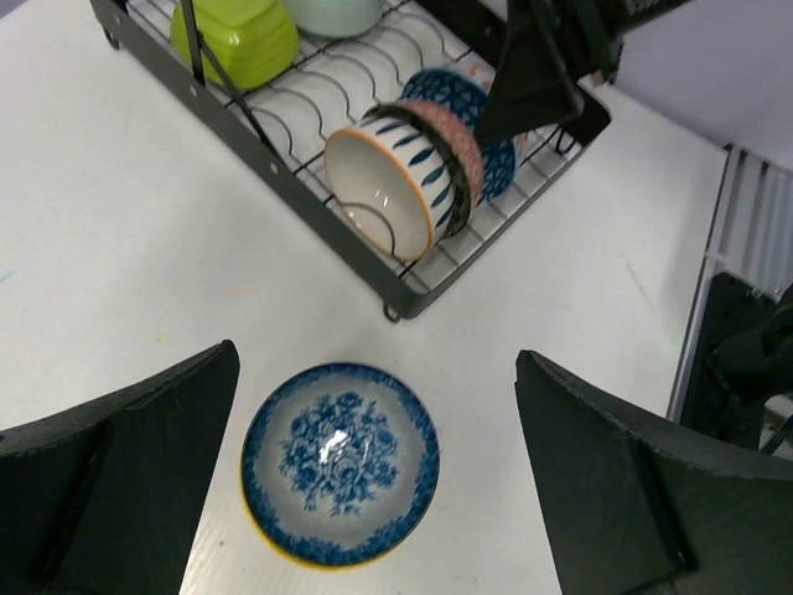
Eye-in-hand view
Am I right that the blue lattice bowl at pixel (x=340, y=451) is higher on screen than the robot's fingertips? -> No.
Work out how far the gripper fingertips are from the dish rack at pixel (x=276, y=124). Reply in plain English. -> 352 millimeters.
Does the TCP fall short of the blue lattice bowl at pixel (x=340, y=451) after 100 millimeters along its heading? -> No.
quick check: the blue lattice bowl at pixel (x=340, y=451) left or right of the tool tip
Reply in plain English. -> Looks like left.
